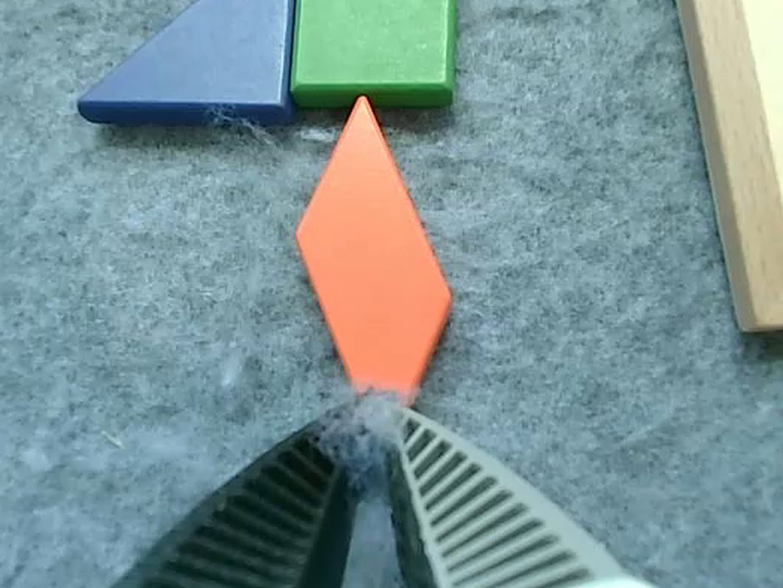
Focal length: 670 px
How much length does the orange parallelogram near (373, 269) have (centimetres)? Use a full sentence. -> Lengthwise, the orange parallelogram near (373, 269) comes in at around 4.9 cm.
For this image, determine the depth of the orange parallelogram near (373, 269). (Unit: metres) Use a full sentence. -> The distance between the lens and the orange parallelogram near (373, 269) is 0.133 m.
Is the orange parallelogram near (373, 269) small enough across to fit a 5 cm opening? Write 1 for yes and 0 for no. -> 1
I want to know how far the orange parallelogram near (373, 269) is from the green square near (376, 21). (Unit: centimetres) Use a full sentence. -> The vector from the orange parallelogram near (373, 269) to the green square near (376, 21) has a length of 5.3 cm.
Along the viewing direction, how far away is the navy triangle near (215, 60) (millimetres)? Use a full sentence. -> Looking through the camera, the navy triangle near (215, 60) is about 144 mm away.
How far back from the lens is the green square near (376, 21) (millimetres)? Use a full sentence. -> In camera coordinates, the green square near (376, 21) has a depth of 142 mm.
